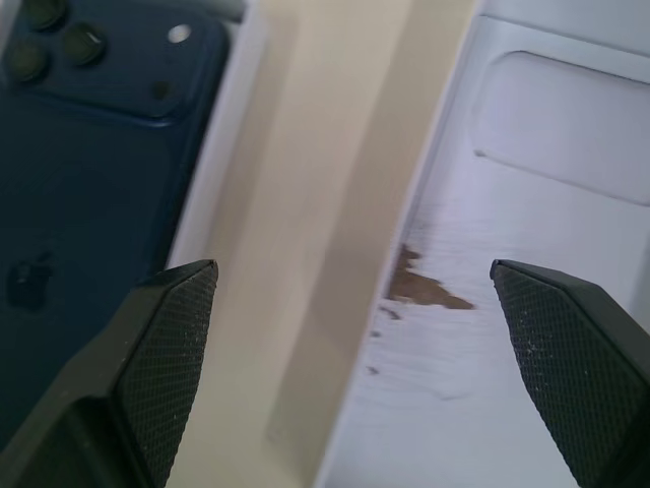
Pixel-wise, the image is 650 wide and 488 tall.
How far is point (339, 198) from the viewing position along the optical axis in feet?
0.491

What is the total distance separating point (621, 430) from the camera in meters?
0.059

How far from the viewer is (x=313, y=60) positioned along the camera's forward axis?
0.157 metres

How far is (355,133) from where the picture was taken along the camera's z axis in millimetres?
152

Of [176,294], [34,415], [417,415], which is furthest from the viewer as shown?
[417,415]

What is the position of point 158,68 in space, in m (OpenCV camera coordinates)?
(-0.055, -0.060, 0.136)

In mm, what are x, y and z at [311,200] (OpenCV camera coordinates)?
(-3, -16, 151)

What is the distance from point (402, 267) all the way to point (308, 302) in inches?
1.42

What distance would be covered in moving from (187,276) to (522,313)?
0.242ft

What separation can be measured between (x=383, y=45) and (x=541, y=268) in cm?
10.8

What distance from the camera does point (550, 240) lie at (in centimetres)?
13.4

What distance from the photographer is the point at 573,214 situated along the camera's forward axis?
0.442ft

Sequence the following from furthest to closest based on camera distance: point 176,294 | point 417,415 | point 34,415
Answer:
point 417,415, point 176,294, point 34,415

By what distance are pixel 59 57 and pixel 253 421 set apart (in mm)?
147

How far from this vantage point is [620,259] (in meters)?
0.131

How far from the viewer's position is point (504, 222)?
13.6cm

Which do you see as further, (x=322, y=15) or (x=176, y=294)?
(x=322, y=15)

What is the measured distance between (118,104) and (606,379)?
15.3 centimetres

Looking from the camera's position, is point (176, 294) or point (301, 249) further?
point (301, 249)

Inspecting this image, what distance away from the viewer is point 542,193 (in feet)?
0.446

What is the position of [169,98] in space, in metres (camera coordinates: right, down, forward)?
(-0.051, -0.049, 0.135)

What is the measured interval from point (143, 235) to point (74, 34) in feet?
0.256

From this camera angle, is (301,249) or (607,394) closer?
(607,394)
